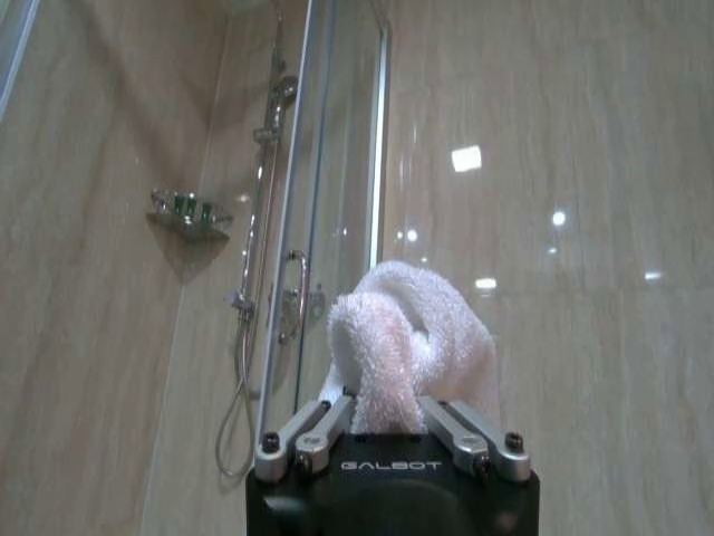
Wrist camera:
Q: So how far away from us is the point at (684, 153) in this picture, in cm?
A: 99.3 cm.
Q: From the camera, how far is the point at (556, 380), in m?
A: 0.974 m.
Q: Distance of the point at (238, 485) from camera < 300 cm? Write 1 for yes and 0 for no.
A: 1
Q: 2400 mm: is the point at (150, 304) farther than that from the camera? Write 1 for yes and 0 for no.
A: 0
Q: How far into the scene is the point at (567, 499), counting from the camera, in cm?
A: 90.0 cm.
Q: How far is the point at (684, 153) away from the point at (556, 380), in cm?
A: 58.4 cm.
